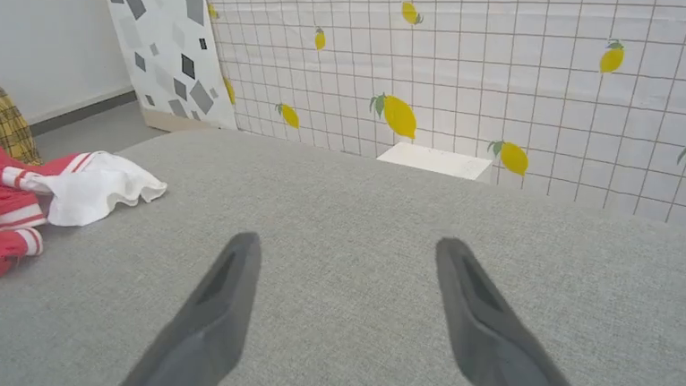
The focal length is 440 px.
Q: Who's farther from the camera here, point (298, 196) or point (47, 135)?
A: Point (47, 135)
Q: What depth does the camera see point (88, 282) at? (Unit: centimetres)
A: 29.8 cm
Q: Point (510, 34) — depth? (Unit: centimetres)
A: 77.2 cm
